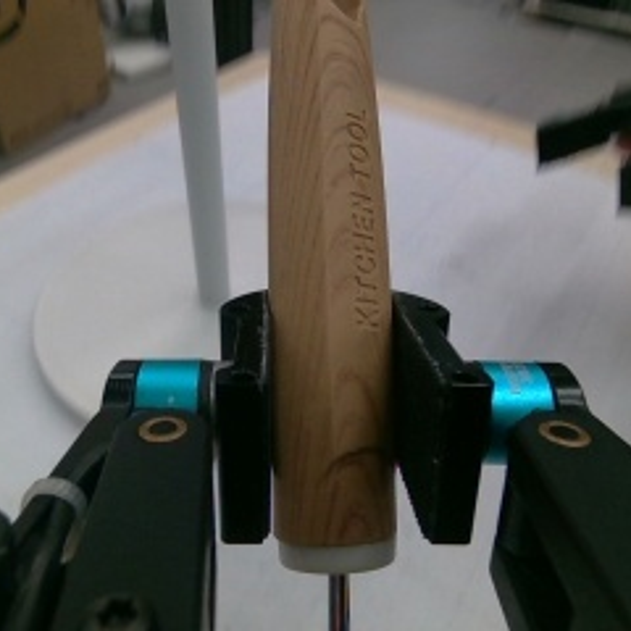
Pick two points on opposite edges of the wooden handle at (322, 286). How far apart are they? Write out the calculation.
Real span ≈ 1.8 cm
Edge pixels: (269, 287), (387, 285)
Span in pixels = √((387 − 269)² + (287 − 285)²) = 118 px
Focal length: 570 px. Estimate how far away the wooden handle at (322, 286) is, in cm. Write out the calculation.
Distance = focal length × real span / span in pixels = 570 × 1.8 / 118 = 8.7 cm
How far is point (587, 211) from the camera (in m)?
0.447
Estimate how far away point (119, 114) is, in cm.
192.4
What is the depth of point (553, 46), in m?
2.500
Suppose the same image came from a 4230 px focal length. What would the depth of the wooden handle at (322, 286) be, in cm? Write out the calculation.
Distance = focal length × real span / span in pixels = 4230 × 1.8 / 118 = 64.5 cm
